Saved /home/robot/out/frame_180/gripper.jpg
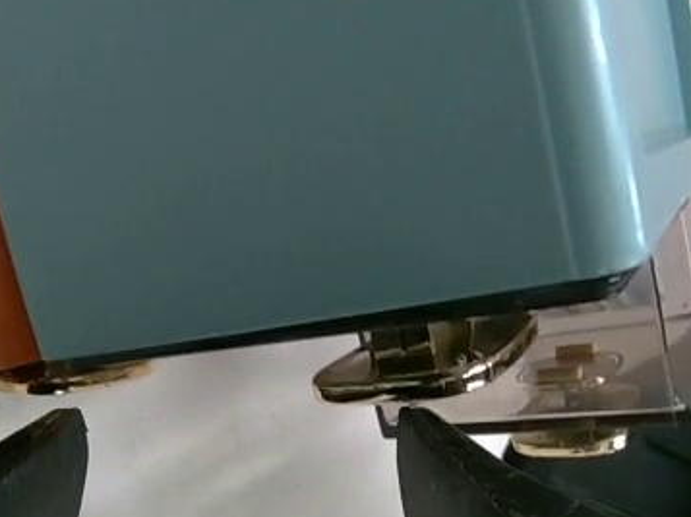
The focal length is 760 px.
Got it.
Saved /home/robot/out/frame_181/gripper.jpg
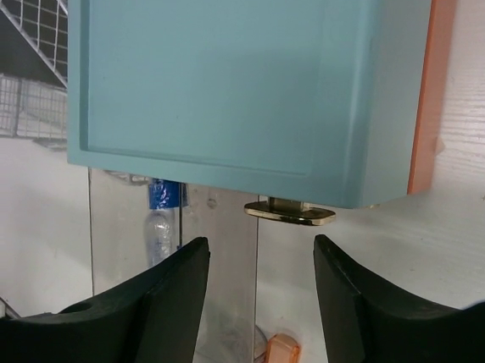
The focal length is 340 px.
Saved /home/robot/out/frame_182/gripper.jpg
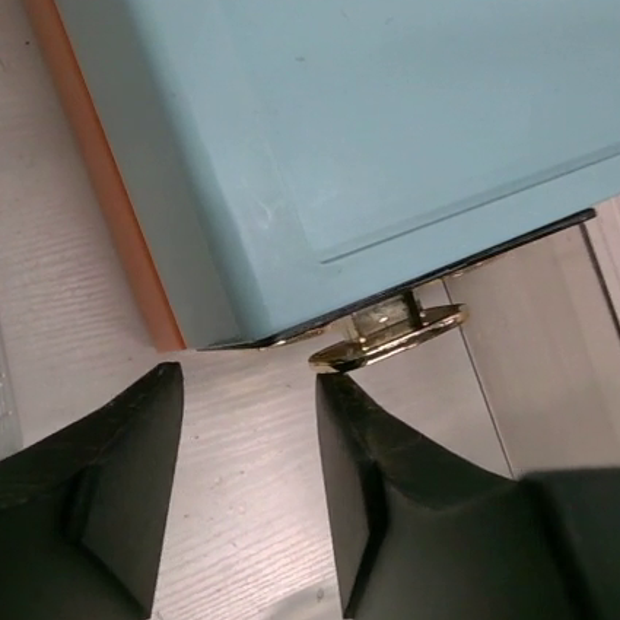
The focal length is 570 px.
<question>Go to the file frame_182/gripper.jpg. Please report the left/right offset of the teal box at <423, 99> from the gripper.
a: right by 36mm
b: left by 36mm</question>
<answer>a</answer>
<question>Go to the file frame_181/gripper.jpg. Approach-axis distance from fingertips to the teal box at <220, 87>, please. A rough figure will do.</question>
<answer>27mm</answer>
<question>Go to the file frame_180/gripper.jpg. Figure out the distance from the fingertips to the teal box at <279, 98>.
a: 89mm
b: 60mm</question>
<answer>a</answer>
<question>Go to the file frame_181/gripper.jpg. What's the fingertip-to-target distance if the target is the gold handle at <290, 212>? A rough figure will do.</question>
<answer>21mm</answer>
